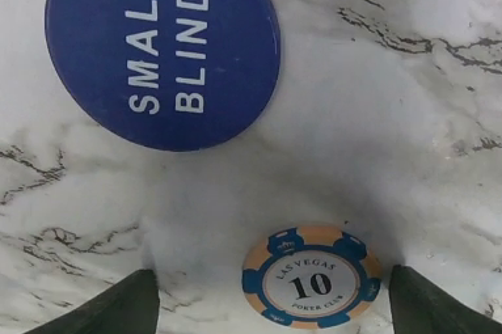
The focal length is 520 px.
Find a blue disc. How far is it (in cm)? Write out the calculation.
Pixel: (164, 25)
Edges: (46, 35), (279, 35)
Size in the image = 279 − 46 = 233 px
Actual size ≈ 4.8 cm
Distance = focal length × actual size / size in the image = 520 × 4.8 / 233 = 10.7 cm
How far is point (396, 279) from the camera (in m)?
0.136
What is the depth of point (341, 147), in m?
0.123
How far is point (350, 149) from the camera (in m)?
0.124
